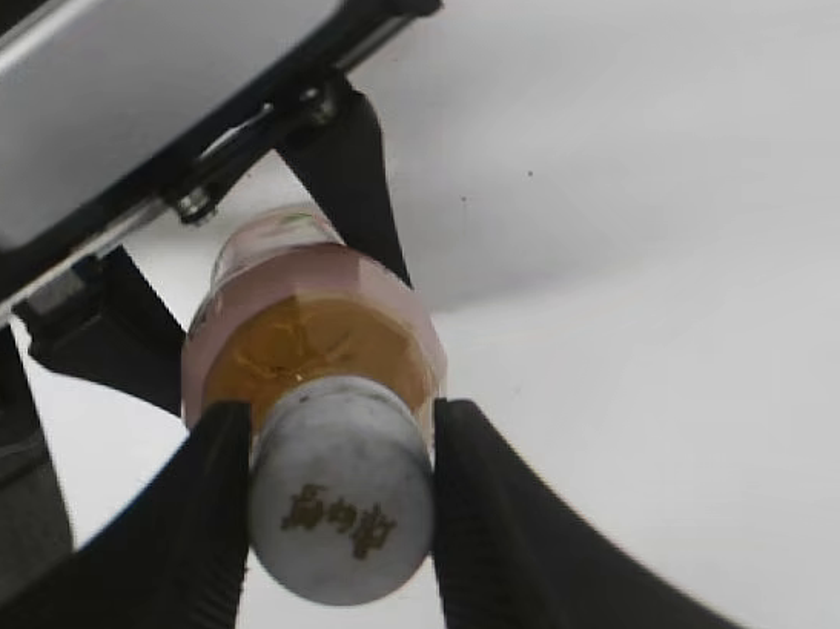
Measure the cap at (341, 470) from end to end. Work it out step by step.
True size ~ 3.3 cm
Opposite edges: (341, 376), (341, 605)
Size in pixels = 605 - 376 = 229 px
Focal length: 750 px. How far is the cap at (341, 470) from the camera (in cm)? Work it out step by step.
Depth = focal length * true size / size in pixels = 750 * 3.3 / 229 = 10.8 cm
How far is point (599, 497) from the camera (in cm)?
36.5
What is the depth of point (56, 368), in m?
0.17
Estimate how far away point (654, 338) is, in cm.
35.3
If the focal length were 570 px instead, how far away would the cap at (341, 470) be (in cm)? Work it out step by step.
Depth = focal length * true size / size in pixels = 570 * 3.3 / 229 = 8.2 cm
